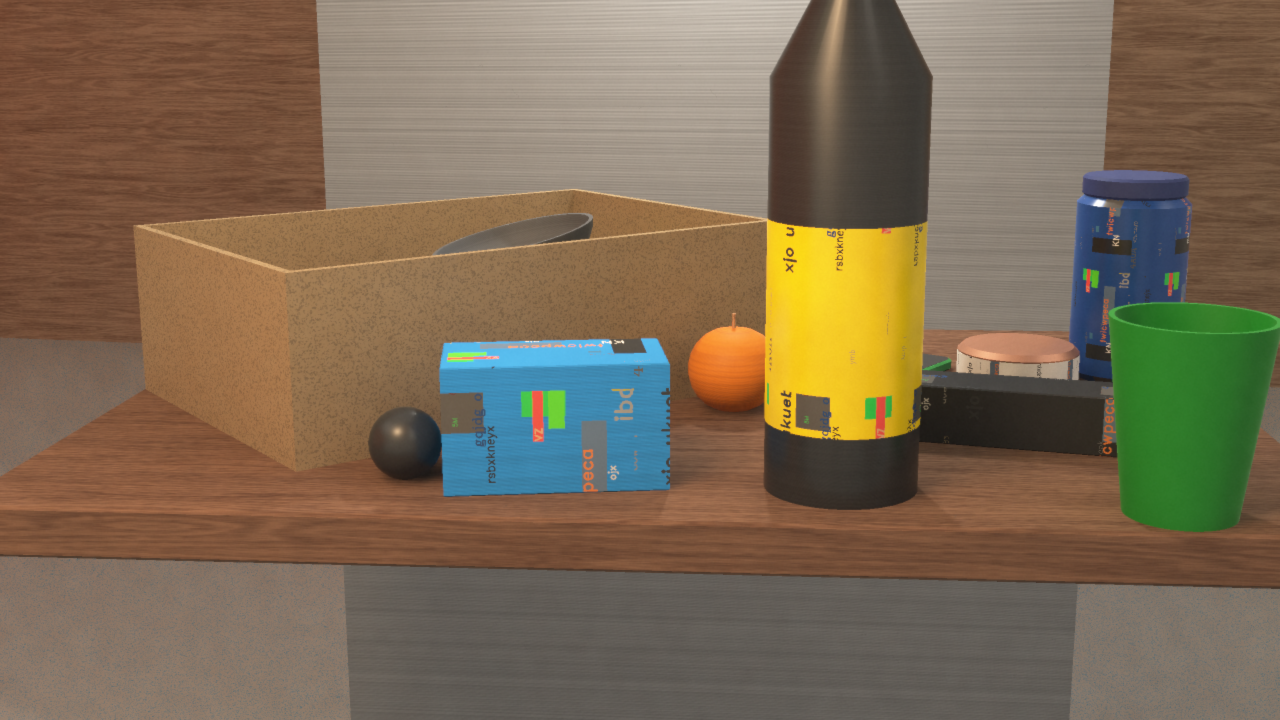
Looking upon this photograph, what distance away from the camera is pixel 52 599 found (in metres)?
2.52

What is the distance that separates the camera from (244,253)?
45.16 inches

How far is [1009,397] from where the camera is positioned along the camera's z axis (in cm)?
95.7

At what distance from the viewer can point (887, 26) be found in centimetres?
80.9

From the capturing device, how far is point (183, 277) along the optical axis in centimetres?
103.2

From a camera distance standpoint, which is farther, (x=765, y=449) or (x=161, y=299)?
(x=161, y=299)

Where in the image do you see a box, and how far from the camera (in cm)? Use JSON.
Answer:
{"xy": [554, 417], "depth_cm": 86.8}

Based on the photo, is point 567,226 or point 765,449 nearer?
point 765,449

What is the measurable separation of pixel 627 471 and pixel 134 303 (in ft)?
12.68

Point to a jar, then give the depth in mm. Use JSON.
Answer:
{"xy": [1125, 254], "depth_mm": 1101}

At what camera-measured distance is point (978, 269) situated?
1.58 m

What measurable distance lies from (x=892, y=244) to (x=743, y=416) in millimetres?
254

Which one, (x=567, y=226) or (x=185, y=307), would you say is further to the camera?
(x=567, y=226)

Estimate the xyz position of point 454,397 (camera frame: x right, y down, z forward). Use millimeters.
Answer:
(-103, 21, 860)

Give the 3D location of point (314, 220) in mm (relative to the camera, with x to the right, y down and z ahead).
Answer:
(-248, -106, 1176)

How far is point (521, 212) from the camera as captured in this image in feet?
4.22

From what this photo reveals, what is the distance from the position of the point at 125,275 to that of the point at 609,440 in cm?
386.5

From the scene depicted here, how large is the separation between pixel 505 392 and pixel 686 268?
25.1 centimetres

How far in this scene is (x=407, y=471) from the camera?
0.89m
